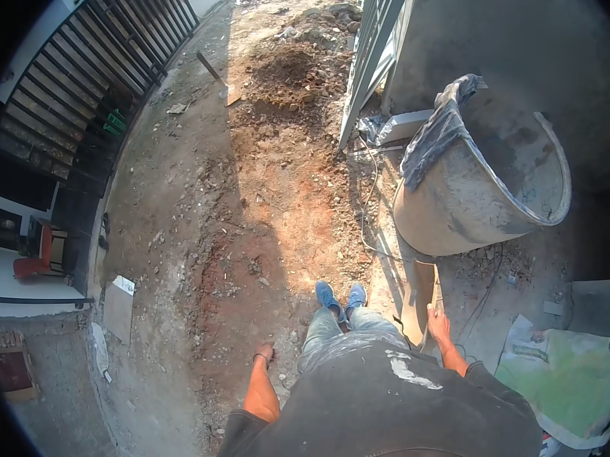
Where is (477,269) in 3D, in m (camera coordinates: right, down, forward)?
(1.099, 0.257, 1.182)

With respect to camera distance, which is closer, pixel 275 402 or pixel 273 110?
pixel 275 402

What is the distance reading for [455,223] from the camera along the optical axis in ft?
2.335

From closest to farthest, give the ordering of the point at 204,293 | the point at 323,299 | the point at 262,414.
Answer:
the point at 262,414 < the point at 323,299 < the point at 204,293

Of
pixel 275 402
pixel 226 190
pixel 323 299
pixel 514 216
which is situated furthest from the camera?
pixel 226 190

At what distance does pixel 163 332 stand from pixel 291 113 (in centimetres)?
195.1

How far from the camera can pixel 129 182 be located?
160.0cm

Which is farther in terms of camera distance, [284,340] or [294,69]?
[294,69]

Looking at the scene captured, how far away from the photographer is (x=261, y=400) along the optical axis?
38.4 cm

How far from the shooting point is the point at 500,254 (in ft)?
3.821

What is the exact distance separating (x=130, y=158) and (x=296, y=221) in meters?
1.677

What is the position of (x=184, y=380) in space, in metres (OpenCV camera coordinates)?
(-0.946, 1.129, 1.319)

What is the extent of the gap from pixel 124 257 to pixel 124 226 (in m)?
0.258

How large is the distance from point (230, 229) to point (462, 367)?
5.091 feet

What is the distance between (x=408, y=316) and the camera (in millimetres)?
997

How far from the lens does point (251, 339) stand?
1431 mm

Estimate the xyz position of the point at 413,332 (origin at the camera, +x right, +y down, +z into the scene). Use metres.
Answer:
(0.516, 0.503, 0.965)

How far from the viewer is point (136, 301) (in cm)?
146.5

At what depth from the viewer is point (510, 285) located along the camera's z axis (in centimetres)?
109.6

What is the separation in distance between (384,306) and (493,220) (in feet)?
2.919

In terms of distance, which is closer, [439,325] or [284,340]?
[439,325]

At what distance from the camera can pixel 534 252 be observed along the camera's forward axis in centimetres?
108.4

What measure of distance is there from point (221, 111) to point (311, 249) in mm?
1375
